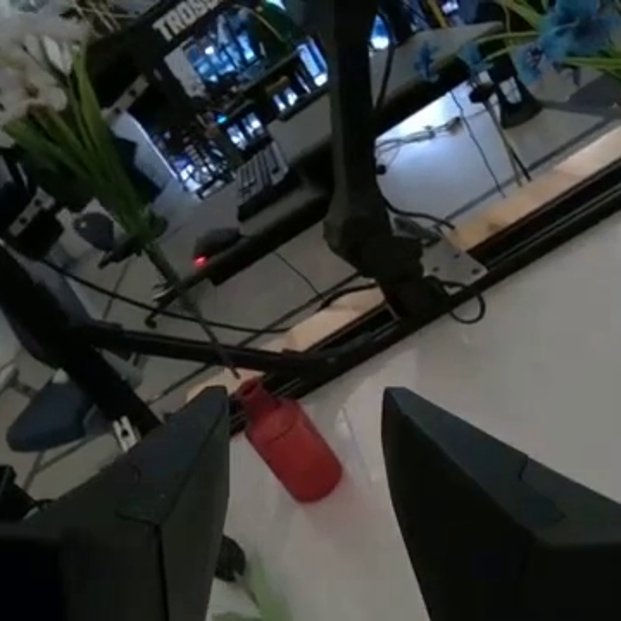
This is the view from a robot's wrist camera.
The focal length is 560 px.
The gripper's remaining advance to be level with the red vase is 33.7 cm.
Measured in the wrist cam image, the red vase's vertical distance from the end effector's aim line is 24.1 cm down.
